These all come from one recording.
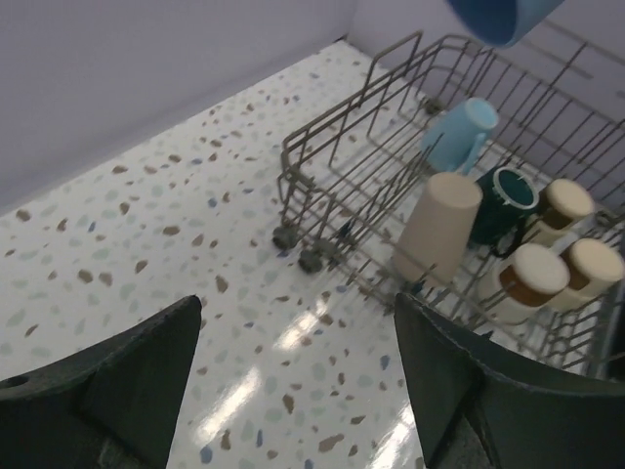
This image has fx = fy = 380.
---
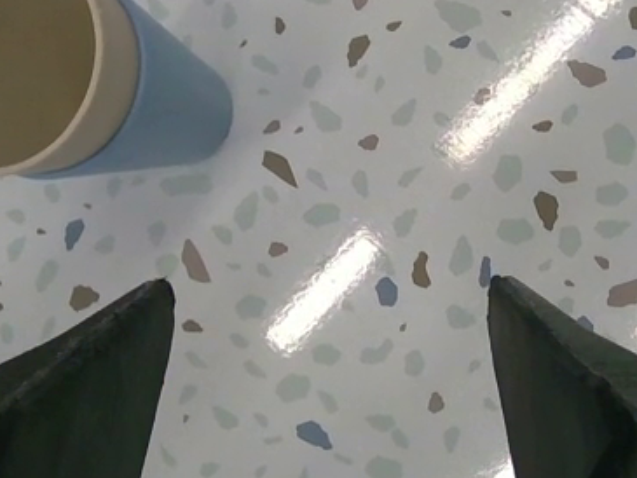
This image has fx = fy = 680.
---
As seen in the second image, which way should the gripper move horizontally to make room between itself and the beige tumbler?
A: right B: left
A
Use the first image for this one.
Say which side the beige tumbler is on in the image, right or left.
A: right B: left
A
